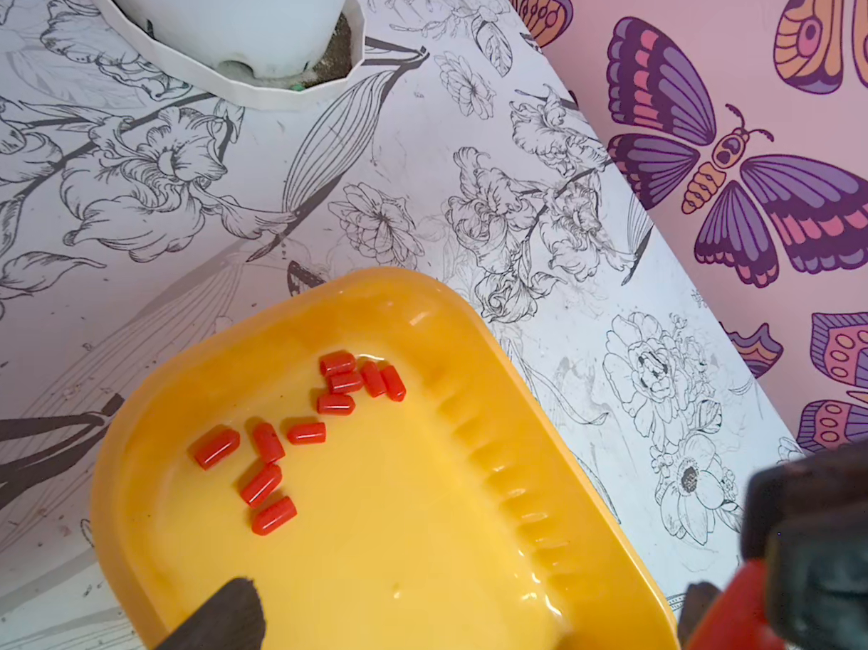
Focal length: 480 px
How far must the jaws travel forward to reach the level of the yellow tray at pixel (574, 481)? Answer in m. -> ~0.116 metres
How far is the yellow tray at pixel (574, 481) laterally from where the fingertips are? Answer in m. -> right by 0.050 metres
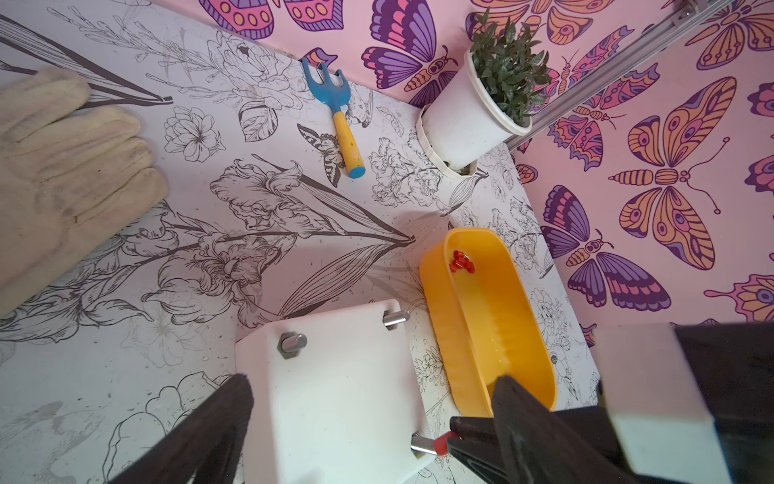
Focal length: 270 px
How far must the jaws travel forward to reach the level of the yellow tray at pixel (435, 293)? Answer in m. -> ~0.231 metres
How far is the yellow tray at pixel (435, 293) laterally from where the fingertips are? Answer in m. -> right by 0.084 metres
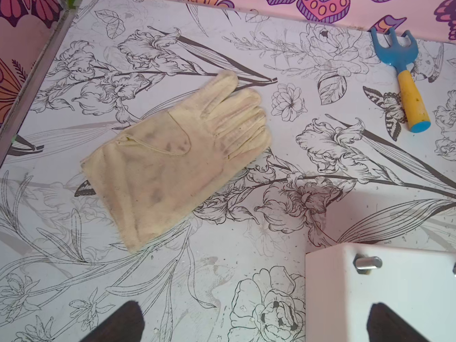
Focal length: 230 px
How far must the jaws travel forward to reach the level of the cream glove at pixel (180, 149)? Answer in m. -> ~0.229 metres
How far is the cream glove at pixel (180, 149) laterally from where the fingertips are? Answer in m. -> left by 0.099 metres
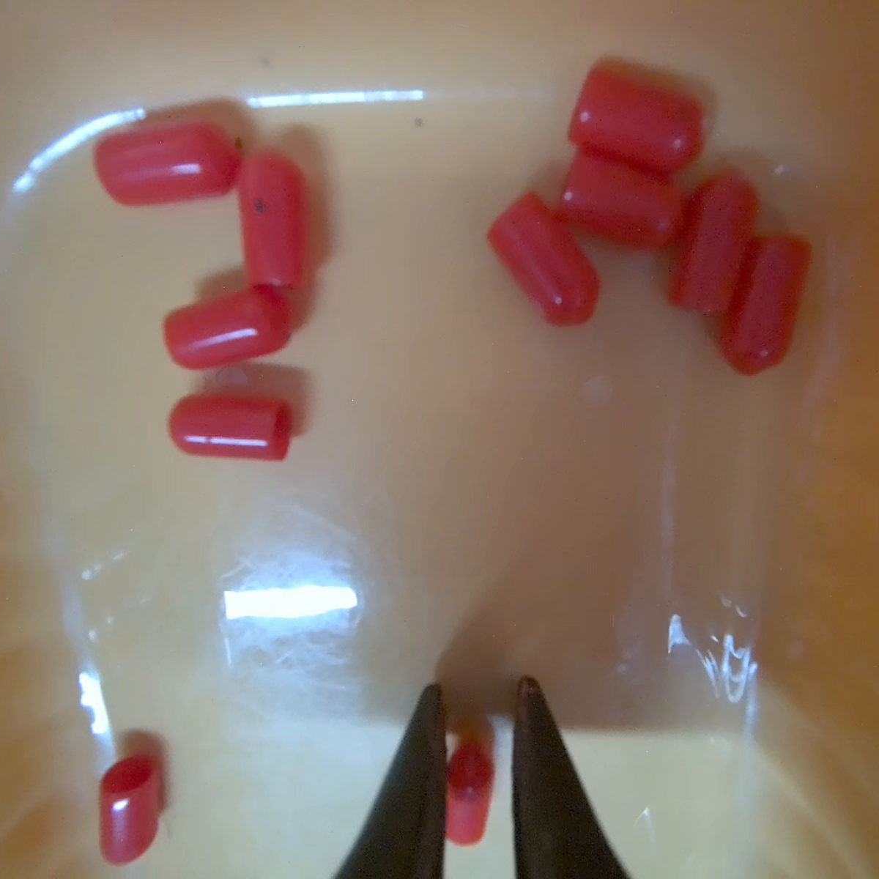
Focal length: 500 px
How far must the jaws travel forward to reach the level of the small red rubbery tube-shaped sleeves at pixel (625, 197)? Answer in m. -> ~0.015 metres
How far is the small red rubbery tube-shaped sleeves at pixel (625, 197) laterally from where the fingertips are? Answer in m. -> right by 0.020 metres
